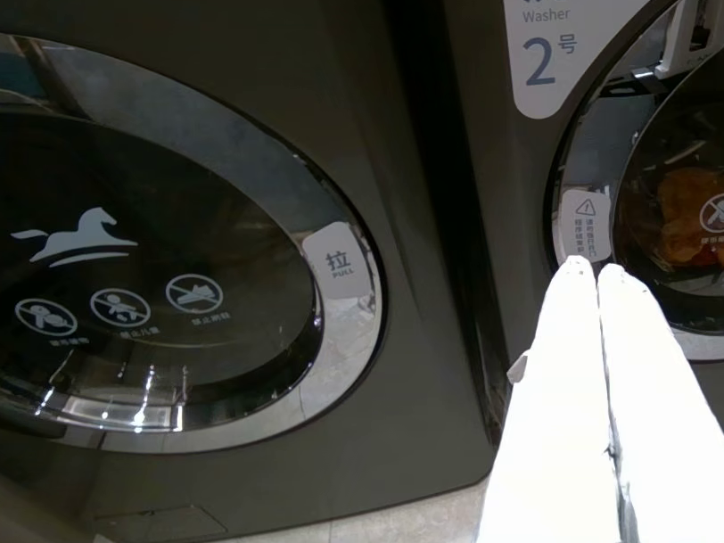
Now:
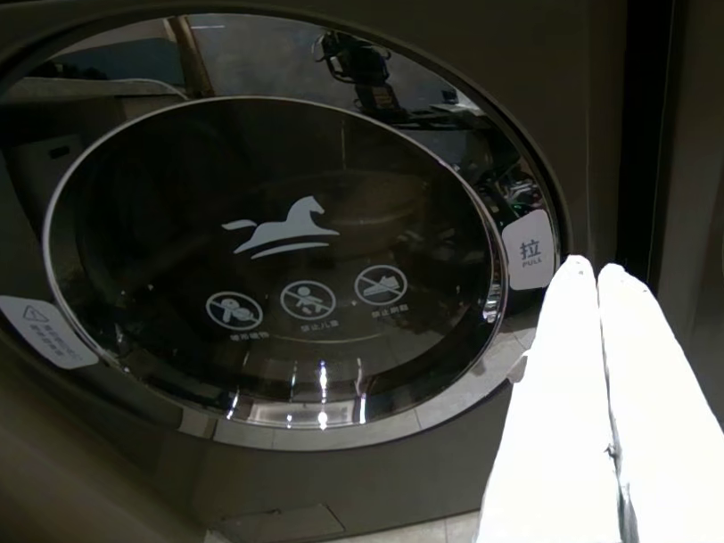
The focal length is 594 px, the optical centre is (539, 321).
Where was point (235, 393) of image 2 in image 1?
[76, 397]
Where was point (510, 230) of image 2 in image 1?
[310, 242]
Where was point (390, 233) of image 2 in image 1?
[189, 243]
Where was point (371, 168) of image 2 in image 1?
[149, 181]
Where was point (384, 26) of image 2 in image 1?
[113, 44]
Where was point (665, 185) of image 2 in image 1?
[474, 197]
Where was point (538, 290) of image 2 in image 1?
[358, 299]
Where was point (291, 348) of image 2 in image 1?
[116, 353]
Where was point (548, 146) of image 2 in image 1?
[327, 160]
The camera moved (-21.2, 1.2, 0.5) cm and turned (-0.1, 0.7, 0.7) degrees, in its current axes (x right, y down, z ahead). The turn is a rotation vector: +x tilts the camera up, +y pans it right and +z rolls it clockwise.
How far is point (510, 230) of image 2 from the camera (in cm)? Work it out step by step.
In image 1: (310, 242)
Lens distortion: small
With the camera's turn undone = (310, 242) rotated by (0.1, -0.7, -0.7) degrees = (301, 243)
Disparity in x = 301 - 510 = -209 px
Pixels from centre = 301 - 539 = -238 px
Depth = (focal length · move right - pixels from centre · move ahead) / disparity = (594 · (-21.2) - (-238) · 0.5) / (-209) = (-12592.8 - (-119)) / (-209) = -12473.8 / (-209) = 59.7 cm
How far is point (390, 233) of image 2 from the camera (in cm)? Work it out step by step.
In image 1: (189, 243)
Lens distortion: small
With the camera's turn undone = (189, 243) rotated by (0.1, -0.7, -0.7) degrees = (178, 246)
Disparity in x = 178 - 390 = -212 px
Pixels from centre = 178 - 539 = -361 px
Depth = (focal length · move right - pixels from centre · move ahead) / disparity = (594 · (-21.2) - (-361) · 0.5) / (-212) = (-12592.8 - (-180.5)) / (-212) = -12412.3 / (-212) = 58.5 cm
